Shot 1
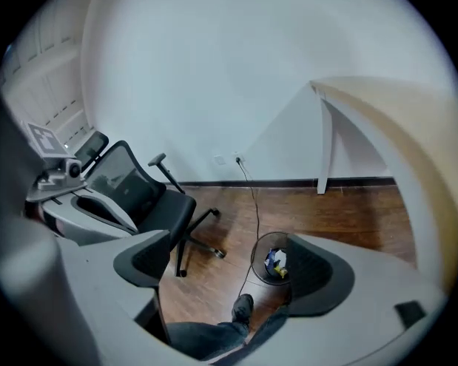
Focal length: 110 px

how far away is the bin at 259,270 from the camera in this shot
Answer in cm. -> 58.0 cm
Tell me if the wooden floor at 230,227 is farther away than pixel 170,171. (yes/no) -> no
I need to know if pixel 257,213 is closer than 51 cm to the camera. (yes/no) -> no
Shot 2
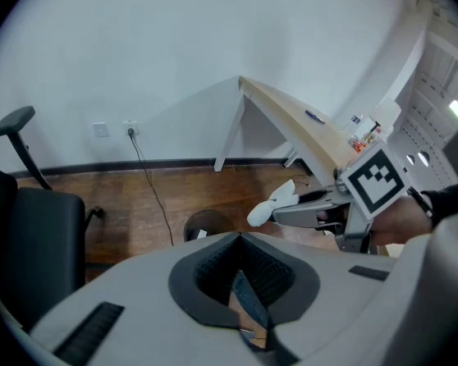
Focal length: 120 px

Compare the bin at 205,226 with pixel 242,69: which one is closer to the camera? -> pixel 242,69
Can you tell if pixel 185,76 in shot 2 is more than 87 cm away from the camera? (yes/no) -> no
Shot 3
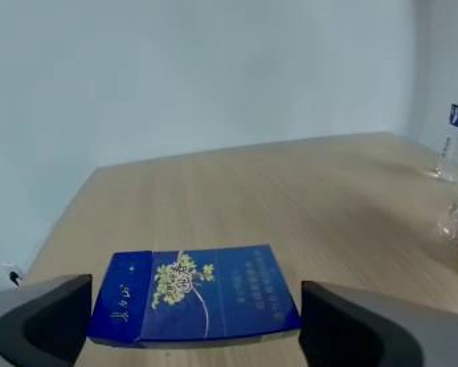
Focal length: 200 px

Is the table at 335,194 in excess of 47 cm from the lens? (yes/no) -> no
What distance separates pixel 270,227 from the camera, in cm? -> 24.8 cm
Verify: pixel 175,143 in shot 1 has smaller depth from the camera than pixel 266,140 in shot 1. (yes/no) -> no
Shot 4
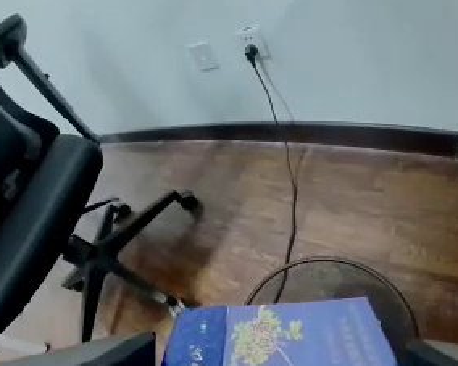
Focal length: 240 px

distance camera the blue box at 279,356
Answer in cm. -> 7.5 cm
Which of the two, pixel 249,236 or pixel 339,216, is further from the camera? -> pixel 249,236
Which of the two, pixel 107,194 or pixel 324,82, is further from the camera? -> pixel 107,194
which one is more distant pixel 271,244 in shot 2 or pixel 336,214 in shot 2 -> pixel 336,214 in shot 2
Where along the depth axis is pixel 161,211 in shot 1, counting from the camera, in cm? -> 69.4 cm
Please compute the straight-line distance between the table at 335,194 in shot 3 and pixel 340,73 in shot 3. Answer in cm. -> 43.1 cm
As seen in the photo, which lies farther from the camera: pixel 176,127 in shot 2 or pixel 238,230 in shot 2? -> pixel 238,230 in shot 2
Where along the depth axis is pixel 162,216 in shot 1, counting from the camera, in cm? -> 65.5 cm
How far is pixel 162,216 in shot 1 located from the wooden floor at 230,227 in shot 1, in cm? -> 52.7 cm
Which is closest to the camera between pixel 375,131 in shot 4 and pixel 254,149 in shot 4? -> pixel 375,131 in shot 4
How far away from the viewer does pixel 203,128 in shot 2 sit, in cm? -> 73.6 cm
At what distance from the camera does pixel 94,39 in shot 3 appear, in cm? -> 31.8 cm
